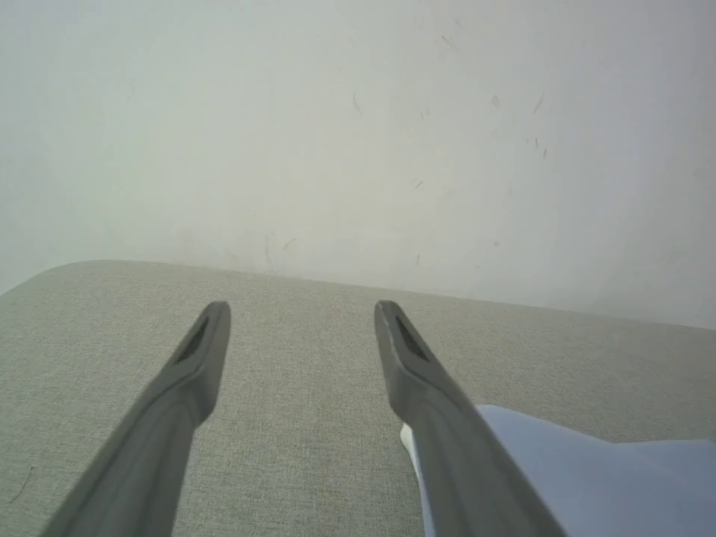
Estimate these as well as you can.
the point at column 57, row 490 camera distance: 17.8 centimetres
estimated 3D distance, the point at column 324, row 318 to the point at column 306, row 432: 15.6 centimetres
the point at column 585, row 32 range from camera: 54.6 centimetres
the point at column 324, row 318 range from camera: 38.7 centimetres
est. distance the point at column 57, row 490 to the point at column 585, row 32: 76.6 centimetres
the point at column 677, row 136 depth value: 60.7 centimetres
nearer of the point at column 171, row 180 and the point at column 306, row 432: The point at column 306, row 432
